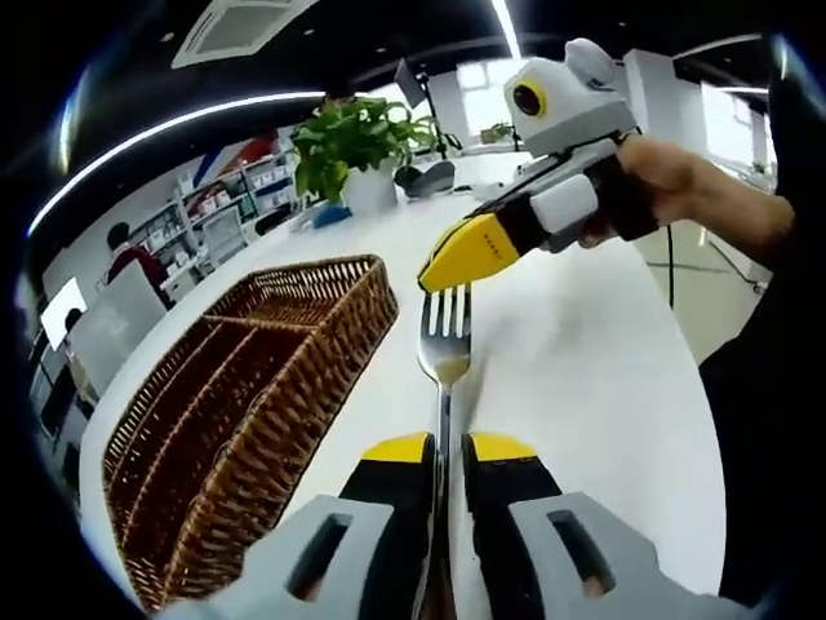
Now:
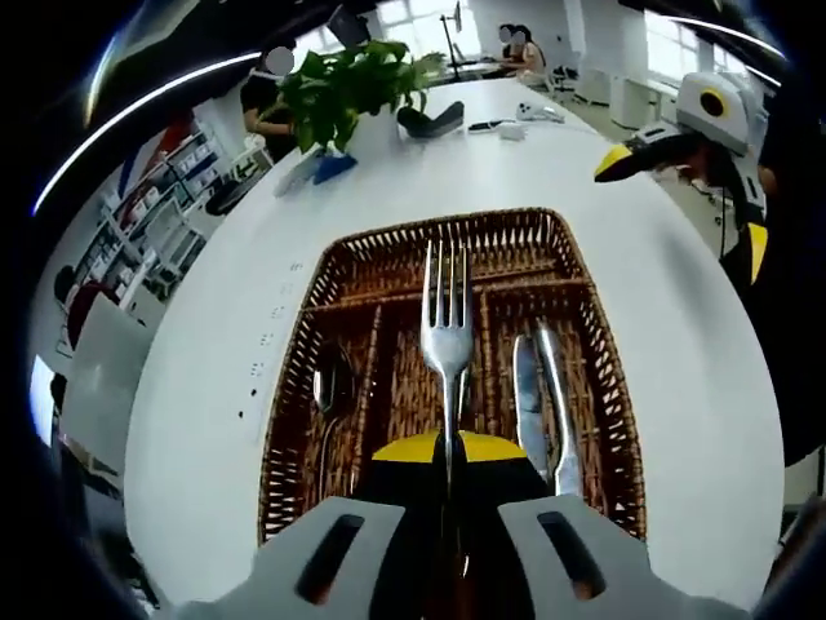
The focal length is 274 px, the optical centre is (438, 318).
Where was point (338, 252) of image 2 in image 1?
[253, 282]
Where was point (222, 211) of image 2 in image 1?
[264, 233]
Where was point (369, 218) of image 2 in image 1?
hidden
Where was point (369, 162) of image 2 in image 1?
[361, 214]
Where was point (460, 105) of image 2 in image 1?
[449, 166]
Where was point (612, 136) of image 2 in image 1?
hidden
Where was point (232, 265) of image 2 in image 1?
[230, 278]
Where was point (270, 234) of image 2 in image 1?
[261, 262]
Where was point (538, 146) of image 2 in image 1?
hidden
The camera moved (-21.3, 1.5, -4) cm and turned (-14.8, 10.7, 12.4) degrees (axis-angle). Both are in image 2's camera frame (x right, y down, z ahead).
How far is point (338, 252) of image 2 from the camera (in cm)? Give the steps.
Match in image 1: (253, 282)
Lens distortion: too large to triangulate
Depth: about 28.2 cm
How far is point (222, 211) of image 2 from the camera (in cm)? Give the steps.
Match in image 1: (264, 233)
Lens distortion: too large to triangulate
Depth: about 100.9 cm
